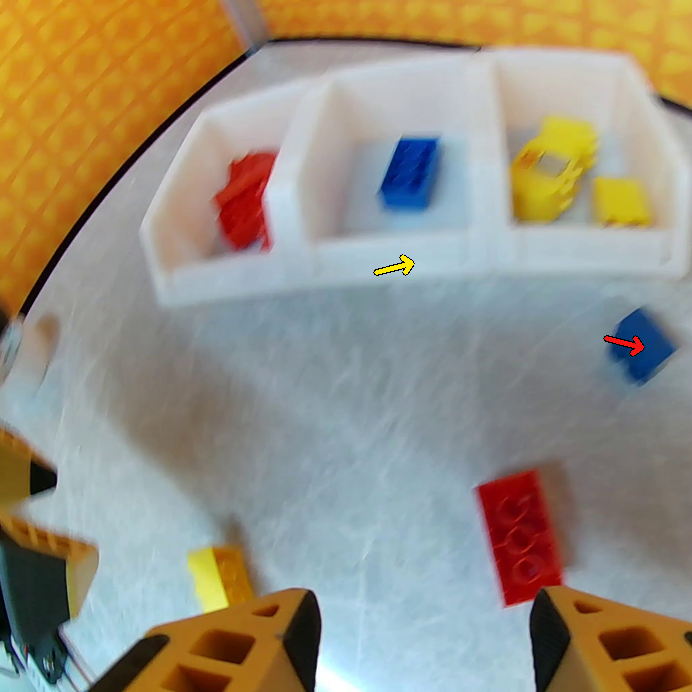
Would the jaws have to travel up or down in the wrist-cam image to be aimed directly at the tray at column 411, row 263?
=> up
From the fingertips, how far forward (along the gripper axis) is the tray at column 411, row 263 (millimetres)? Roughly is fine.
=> 202
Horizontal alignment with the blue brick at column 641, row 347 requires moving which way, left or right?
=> right
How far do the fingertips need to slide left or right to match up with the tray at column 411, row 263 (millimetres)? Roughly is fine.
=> left 4
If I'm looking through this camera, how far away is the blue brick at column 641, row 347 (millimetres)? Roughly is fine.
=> 223
